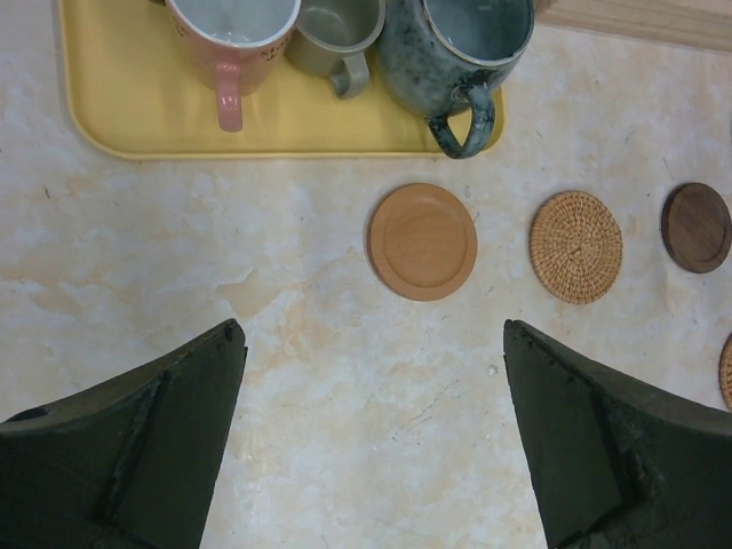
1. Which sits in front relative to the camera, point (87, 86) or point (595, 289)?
Point (87, 86)
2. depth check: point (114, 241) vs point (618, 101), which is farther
Point (618, 101)
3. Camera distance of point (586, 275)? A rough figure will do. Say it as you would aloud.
Thirty-nine centimetres
